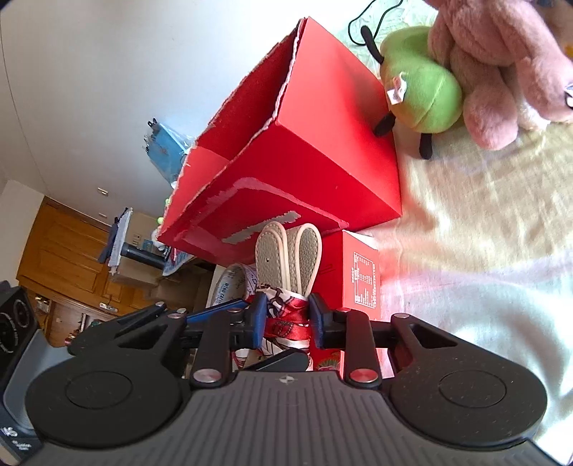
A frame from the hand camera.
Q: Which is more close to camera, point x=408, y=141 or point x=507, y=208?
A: point x=507, y=208
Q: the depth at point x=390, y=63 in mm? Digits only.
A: 159
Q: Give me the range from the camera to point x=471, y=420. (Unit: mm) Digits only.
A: 34
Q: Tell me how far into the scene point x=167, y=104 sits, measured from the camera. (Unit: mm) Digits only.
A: 814
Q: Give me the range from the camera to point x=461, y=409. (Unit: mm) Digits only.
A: 38
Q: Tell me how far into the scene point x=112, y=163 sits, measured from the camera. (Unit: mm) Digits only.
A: 1204
